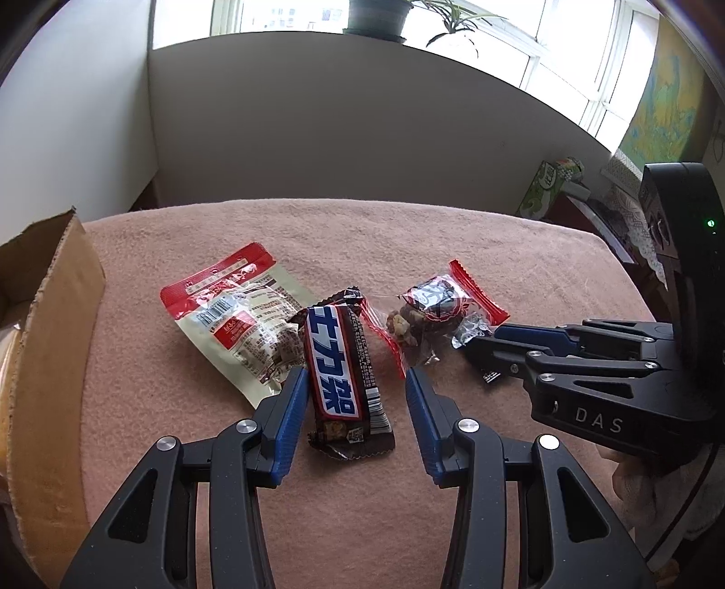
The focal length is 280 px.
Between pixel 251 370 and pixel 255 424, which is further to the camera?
pixel 251 370

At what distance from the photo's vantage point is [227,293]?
14.3 cm

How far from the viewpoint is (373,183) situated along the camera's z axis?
0.67m

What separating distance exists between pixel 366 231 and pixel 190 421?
180 millimetres

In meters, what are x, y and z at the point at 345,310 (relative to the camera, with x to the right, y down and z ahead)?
(-0.006, 0.004, 0.128)

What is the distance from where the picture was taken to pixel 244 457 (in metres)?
0.06

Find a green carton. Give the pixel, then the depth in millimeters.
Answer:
(548, 186), 667 millimeters

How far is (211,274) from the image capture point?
0.15 m

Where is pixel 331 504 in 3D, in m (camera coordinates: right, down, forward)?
(-0.011, 0.088, 0.097)

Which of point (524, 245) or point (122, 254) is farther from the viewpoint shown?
point (524, 245)

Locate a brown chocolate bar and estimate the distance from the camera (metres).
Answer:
(345, 367), 0.119 metres

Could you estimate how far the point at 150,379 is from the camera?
114mm

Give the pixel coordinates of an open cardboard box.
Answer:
[50, 345]

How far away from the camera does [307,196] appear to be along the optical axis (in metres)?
0.66

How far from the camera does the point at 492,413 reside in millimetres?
137

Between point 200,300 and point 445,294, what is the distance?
0.441ft

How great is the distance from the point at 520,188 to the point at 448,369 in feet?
2.86

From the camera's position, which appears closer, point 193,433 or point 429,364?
point 193,433

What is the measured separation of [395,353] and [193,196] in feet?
2.23

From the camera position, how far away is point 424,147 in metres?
0.61
